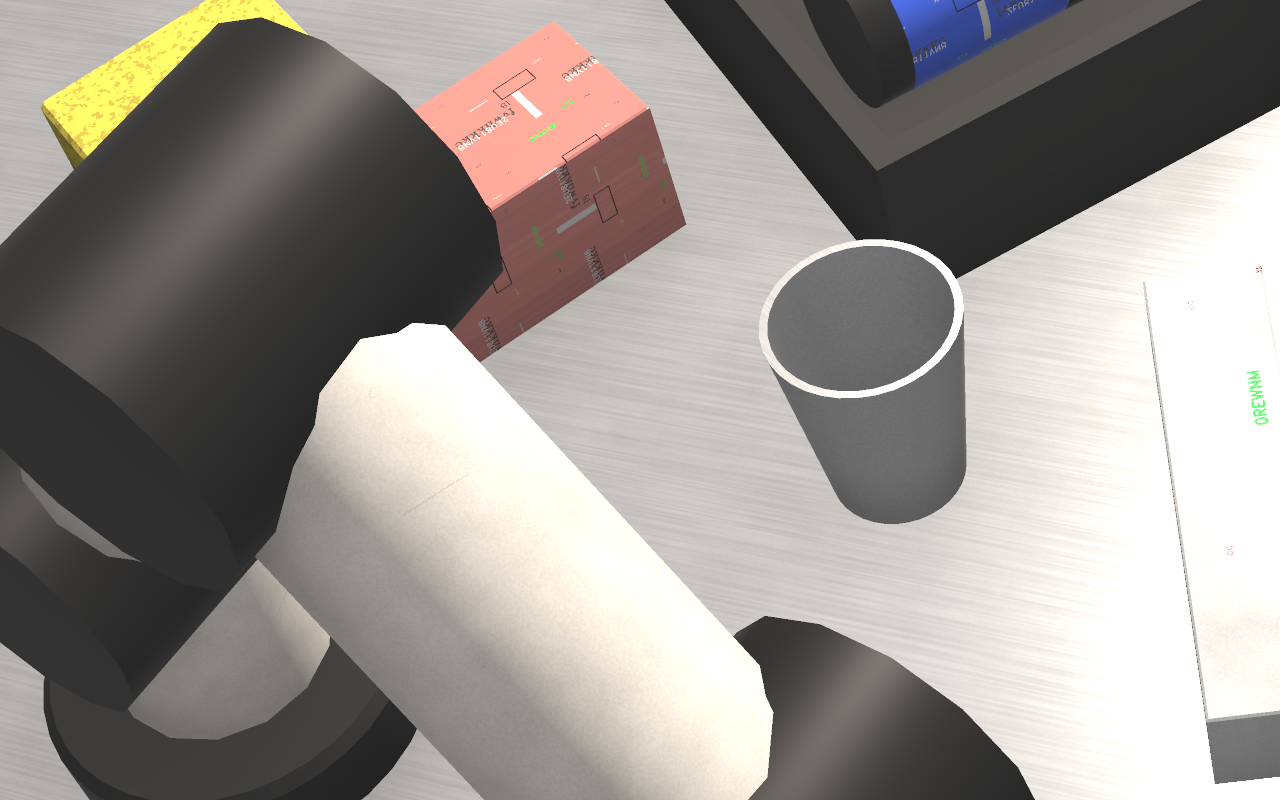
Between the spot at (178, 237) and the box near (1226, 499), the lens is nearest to the spot at (178, 237).
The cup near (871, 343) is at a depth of 40.3in.
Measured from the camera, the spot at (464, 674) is 29.2in away.
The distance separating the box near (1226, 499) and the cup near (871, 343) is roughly 5.7in.
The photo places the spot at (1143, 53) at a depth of 41.4in.
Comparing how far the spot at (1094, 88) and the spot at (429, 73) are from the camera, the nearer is the spot at (1094, 88).
